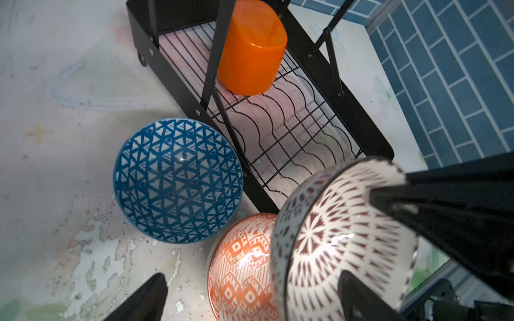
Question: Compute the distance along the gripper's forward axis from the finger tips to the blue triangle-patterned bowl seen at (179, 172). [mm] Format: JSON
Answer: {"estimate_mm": 137}

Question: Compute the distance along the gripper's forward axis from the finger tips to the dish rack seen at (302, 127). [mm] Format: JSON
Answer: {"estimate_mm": 303}

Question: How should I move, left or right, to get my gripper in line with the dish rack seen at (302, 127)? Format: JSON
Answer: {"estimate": "right"}

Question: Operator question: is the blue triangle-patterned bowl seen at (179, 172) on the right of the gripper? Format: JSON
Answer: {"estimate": false}

